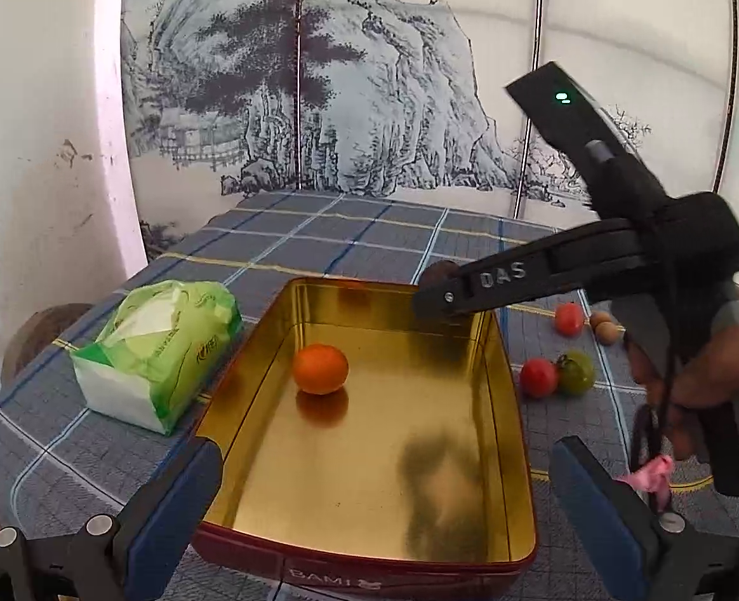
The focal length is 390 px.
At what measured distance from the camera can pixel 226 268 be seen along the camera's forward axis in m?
0.464

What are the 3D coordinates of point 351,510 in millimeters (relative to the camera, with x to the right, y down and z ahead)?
(-11, 118, 199)

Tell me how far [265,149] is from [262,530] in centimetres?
80.7

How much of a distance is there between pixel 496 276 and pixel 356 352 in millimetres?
195

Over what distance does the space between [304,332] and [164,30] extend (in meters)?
0.868

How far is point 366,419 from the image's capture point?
261mm

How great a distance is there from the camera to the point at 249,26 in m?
0.666

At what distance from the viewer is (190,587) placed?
0.480 feet

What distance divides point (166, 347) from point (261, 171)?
0.697m

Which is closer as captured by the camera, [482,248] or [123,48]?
[482,248]

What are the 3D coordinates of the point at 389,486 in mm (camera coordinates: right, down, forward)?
(11, 110, 214)

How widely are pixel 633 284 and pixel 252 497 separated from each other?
22.5cm

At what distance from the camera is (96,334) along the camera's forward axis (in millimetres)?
334

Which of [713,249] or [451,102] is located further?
[451,102]

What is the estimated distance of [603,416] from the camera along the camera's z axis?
0.259 meters

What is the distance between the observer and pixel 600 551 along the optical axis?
6.3 centimetres

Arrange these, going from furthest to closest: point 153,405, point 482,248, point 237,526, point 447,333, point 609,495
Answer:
point 482,248 > point 447,333 > point 153,405 > point 237,526 > point 609,495

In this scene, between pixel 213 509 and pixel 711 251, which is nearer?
pixel 711 251

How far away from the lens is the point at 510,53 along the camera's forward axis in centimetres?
64.7

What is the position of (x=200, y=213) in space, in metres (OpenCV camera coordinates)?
(-0.430, -0.227, 0.916)

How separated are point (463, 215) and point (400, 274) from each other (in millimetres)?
284

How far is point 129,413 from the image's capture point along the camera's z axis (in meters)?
0.232

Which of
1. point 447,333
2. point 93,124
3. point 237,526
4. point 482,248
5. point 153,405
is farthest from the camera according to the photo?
point 93,124
